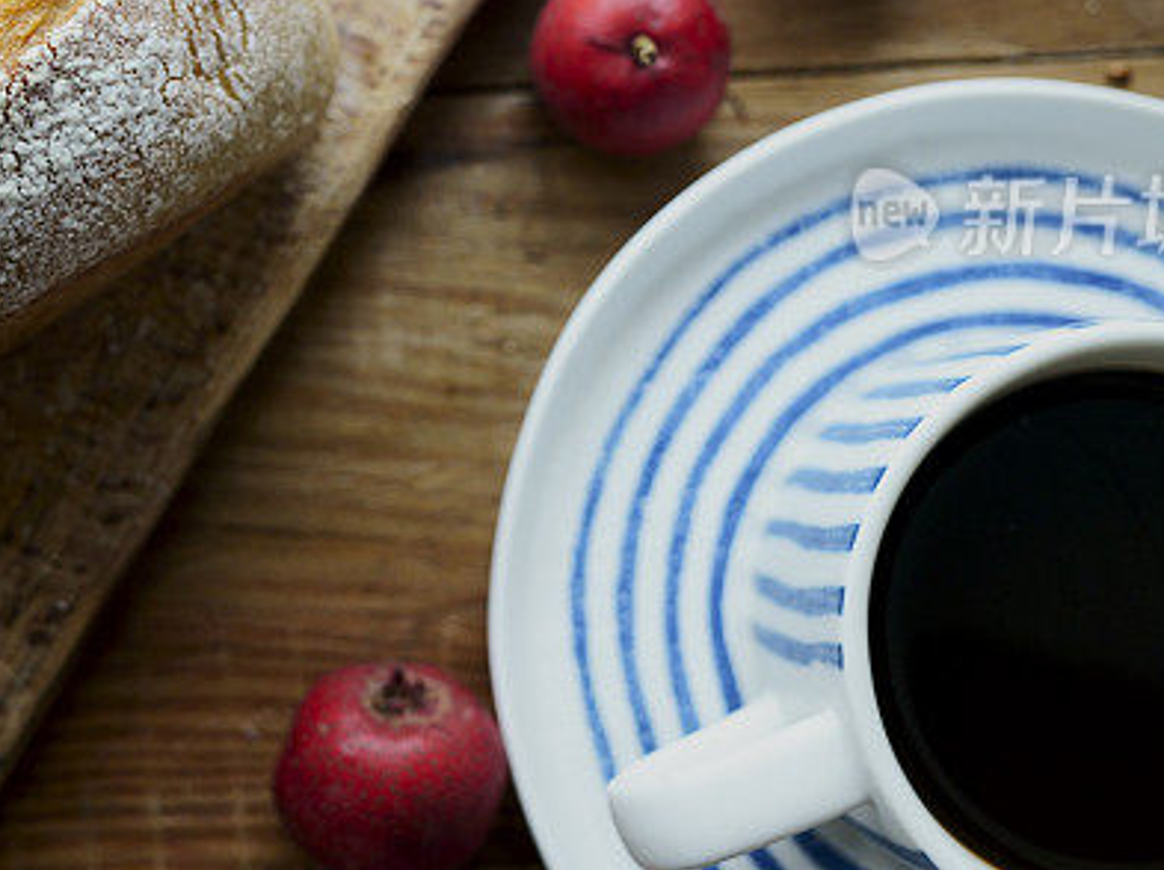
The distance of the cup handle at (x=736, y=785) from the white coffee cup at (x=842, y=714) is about 1.7 cm.
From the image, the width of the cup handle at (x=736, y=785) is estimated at 1.6 cm.
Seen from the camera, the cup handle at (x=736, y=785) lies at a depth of 32.1 cm.
